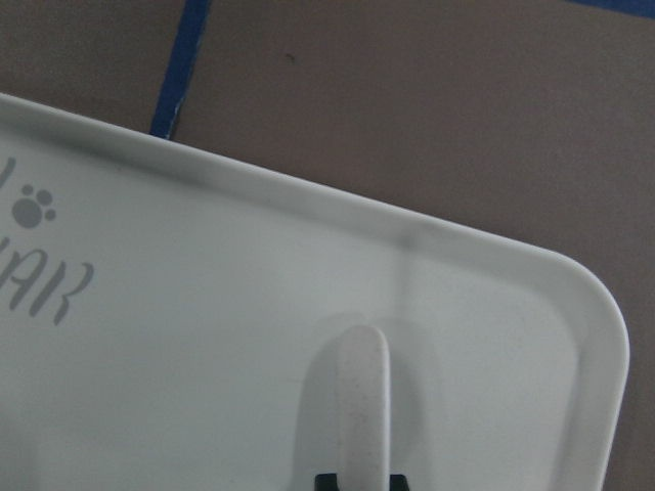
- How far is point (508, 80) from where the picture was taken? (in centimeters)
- 18.3 centimeters.
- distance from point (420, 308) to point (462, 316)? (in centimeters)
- 1.5 centimeters.
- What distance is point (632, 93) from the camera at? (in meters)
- 0.182 meters.
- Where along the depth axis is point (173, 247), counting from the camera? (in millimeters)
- 172 millimeters.
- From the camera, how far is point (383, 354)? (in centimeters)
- 16.0 centimeters.
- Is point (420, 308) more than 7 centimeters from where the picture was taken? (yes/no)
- Yes.
